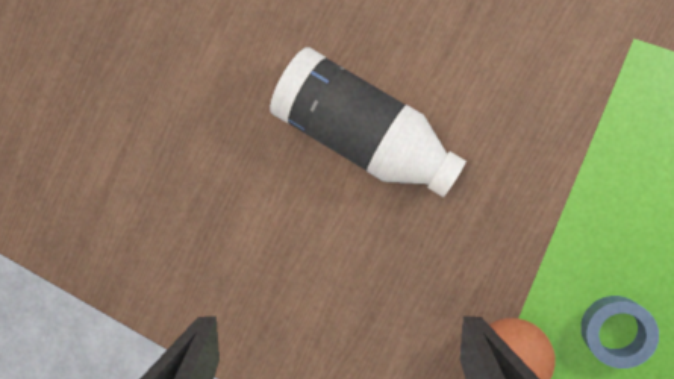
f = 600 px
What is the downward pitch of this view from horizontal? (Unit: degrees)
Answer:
81
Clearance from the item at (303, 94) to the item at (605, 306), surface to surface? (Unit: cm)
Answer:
13.7
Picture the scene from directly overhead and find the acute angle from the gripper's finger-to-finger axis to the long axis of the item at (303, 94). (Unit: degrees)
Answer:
31
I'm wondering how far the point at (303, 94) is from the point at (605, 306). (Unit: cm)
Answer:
26.1
